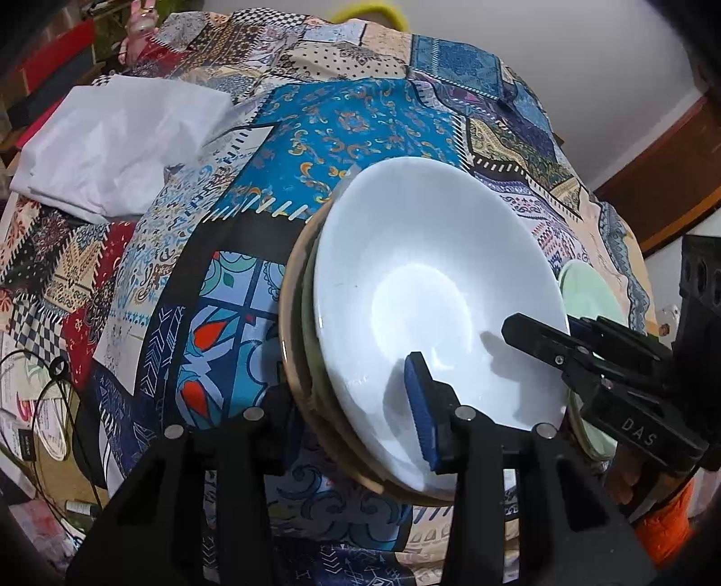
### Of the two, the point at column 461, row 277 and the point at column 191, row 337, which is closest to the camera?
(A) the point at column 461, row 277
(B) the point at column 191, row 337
(B)

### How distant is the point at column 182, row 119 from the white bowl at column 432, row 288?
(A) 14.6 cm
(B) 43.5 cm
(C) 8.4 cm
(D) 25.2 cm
(B)

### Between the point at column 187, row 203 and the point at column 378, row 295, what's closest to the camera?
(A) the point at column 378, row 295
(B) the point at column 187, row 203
(A)

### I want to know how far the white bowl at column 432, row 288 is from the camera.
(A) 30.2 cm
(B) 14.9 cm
(B)

